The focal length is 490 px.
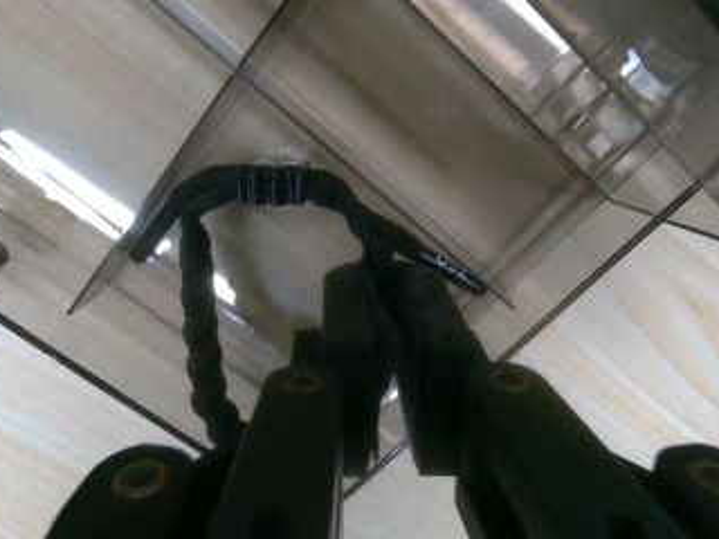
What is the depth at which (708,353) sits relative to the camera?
0.14m

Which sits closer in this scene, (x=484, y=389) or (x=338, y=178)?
(x=484, y=389)

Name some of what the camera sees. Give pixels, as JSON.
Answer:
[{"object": "black twisted cord", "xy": [201, 337]}]

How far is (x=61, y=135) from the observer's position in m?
0.11

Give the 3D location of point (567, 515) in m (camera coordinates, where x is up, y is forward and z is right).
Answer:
(-0.025, 0.050, 0.021)

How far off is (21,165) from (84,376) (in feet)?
0.19

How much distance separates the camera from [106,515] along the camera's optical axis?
0.05 metres

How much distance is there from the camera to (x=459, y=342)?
77mm

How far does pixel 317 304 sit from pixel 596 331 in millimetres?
74

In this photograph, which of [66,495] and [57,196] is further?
[66,495]

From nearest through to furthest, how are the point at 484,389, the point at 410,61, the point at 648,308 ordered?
the point at 484,389, the point at 410,61, the point at 648,308

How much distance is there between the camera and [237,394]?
0.13 meters

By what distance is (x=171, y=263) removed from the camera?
119 millimetres

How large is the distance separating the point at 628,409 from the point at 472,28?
0.362ft

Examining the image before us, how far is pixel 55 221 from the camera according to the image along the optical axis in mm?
114

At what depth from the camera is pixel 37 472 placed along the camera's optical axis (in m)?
0.14

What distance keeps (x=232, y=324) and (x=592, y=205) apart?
9.4 cm

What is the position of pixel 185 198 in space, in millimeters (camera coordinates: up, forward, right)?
(15, 102, -37)
